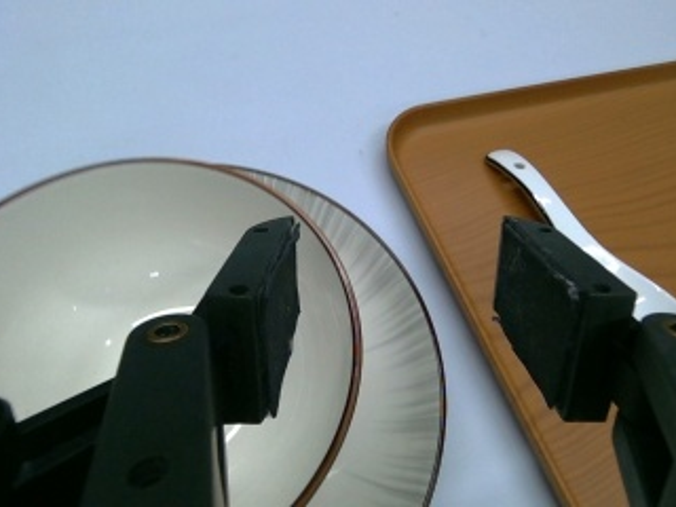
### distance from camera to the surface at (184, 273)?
I'd say 0.164 m.

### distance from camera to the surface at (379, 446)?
I'd say 0.162 m.

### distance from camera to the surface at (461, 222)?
I'd say 0.226 m.

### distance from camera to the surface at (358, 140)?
I'd say 0.252 m.

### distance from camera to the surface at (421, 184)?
I'd say 0.236 m.

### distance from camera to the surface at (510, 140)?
I'd say 0.257 m.

